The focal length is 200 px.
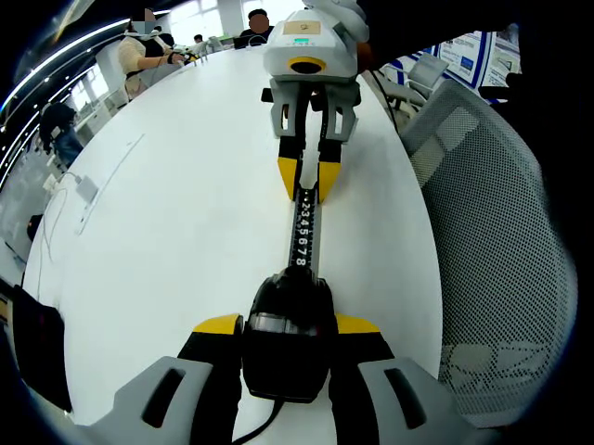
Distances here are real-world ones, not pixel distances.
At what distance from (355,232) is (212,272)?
0.524ft

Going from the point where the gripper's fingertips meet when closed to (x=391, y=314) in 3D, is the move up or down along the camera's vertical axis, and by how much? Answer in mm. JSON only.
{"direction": "down", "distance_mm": 28}

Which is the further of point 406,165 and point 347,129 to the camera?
point 406,165

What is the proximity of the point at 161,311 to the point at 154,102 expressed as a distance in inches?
30.95

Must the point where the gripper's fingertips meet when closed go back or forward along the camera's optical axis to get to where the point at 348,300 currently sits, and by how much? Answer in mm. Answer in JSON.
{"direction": "forward", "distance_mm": 56}

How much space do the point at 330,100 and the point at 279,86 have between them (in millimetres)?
54

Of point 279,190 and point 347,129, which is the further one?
point 279,190

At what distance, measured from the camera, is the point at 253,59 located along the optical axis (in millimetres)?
662

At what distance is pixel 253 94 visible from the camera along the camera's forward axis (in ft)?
1.316

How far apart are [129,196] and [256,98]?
0.341 meters

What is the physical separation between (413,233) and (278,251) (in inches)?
6.19

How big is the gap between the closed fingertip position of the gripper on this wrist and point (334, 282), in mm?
76

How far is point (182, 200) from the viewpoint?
0.238 metres

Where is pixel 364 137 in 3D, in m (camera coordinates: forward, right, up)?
(0.285, 0.118, 0.145)

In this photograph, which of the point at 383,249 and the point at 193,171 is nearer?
the point at 383,249

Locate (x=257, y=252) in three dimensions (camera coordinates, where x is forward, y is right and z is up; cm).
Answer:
(20.1, -3.6, -2.8)

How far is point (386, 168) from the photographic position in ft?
0.818

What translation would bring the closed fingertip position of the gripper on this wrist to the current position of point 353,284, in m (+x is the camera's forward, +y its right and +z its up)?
(0.064, 0.056, 0.002)

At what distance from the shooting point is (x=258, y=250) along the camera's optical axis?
20.1cm

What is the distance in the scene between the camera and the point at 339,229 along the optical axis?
209 millimetres

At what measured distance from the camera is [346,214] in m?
0.217

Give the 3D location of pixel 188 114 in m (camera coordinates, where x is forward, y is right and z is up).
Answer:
(0.381, -0.256, 0.276)

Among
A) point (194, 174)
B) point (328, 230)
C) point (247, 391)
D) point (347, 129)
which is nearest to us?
point (247, 391)

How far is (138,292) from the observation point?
0.170m

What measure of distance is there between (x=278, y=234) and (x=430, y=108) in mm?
303

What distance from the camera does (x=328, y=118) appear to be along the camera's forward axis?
0.171 m

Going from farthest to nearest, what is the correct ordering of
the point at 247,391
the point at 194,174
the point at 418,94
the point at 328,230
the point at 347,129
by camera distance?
the point at 418,94 → the point at 194,174 → the point at 328,230 → the point at 347,129 → the point at 247,391
